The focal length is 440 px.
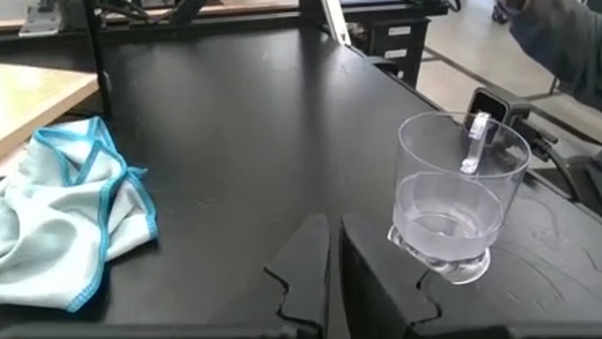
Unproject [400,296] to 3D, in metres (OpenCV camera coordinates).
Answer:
(0.015, 0.019, 0.066)

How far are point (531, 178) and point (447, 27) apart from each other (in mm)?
3986

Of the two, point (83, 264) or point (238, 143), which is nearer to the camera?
point (83, 264)

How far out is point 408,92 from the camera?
0.52 meters

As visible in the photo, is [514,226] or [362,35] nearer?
[514,226]

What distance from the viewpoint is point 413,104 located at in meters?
0.49

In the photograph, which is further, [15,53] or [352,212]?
[15,53]

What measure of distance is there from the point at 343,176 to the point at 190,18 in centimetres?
45.3

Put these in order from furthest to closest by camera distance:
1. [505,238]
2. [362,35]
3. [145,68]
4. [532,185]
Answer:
1. [362,35]
2. [145,68]
3. [532,185]
4. [505,238]

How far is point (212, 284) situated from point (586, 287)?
0.23 meters

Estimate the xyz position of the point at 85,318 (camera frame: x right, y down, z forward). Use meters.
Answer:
(-0.122, 0.084, 0.246)

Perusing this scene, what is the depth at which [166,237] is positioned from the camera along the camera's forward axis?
30.2 cm

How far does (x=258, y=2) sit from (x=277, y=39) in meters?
0.19

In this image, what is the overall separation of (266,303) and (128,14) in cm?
71.0

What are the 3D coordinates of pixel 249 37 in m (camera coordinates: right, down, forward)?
(-0.082, -0.208, 0.682)

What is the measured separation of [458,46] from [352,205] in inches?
141.05

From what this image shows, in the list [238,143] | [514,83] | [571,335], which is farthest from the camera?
[514,83]

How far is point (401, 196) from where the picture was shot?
26.7 cm

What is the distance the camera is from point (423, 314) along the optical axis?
61 millimetres

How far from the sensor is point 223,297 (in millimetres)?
262

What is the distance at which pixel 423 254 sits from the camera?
27.3 centimetres

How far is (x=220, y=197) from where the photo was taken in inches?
13.42

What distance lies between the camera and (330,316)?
253mm
